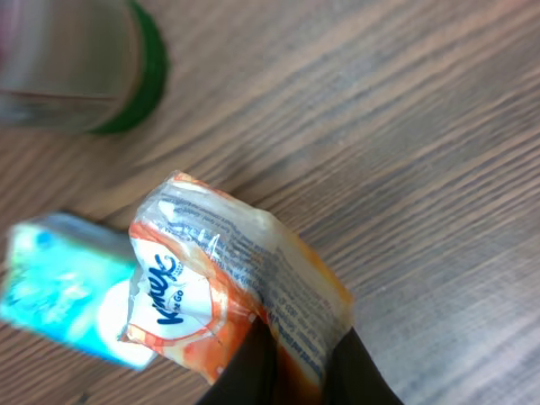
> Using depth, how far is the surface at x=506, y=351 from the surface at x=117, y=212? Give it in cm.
approx. 20.0 centimetres
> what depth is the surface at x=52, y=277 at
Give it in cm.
approx. 16.6 centimetres
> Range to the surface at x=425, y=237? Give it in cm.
approx. 16.3 centimetres
